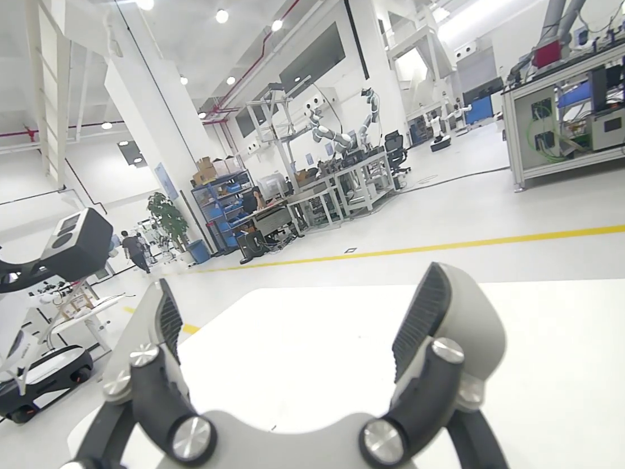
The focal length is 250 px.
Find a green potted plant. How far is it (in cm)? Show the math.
Pixel: (167, 214)
Endpoints: (150, 196), (187, 240)
Size in pixels = √((187 - 150)² + (240 - 196)²) = 57 px
Physical size ≈ 126.7 cm
Distance = focal length · physical size / size in pixels = 250 · 126.7 / 57 = 555.7 cm
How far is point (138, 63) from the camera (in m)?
4.96
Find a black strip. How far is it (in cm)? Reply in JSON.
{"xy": [349, 14], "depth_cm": 566.1}
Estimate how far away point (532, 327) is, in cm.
33.5
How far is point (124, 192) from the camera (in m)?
6.71
